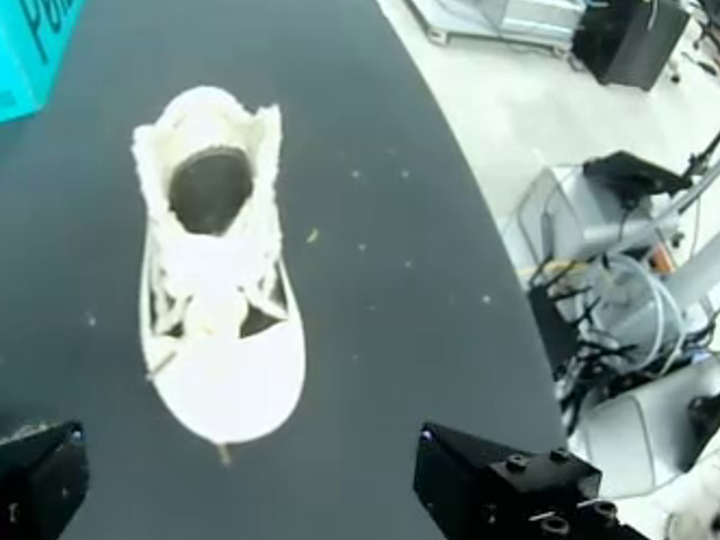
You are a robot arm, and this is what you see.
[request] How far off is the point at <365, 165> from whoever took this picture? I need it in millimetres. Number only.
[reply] 384
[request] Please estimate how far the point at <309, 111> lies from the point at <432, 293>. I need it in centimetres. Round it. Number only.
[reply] 20
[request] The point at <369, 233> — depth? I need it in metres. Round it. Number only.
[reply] 0.35
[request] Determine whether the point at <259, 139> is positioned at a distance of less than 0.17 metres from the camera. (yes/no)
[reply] no
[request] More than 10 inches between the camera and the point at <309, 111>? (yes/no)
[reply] yes
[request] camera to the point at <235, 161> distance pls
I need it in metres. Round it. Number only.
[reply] 0.27
